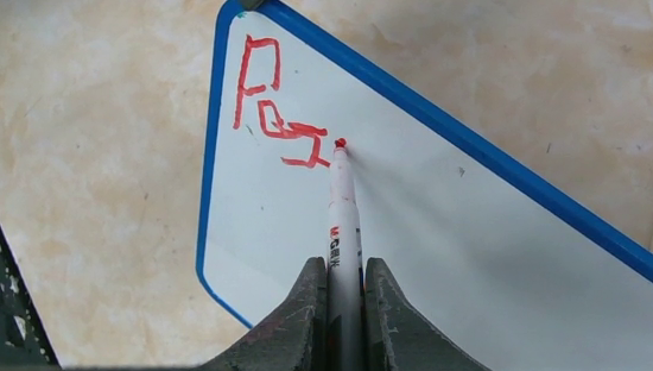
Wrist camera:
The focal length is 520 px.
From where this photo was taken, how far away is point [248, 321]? Around 314 millimeters.
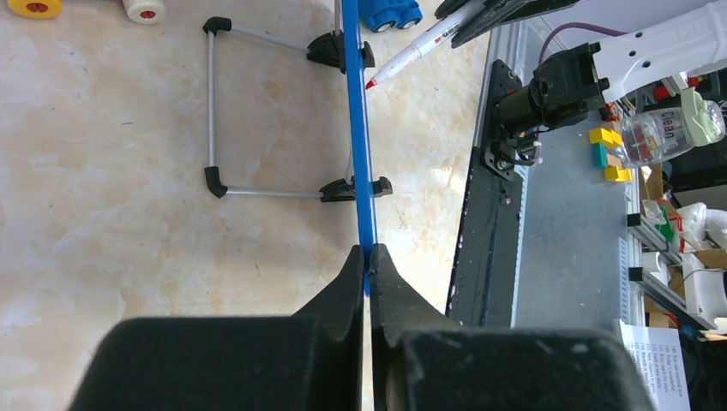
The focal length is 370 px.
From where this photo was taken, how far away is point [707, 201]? Around 3562 millimeters.
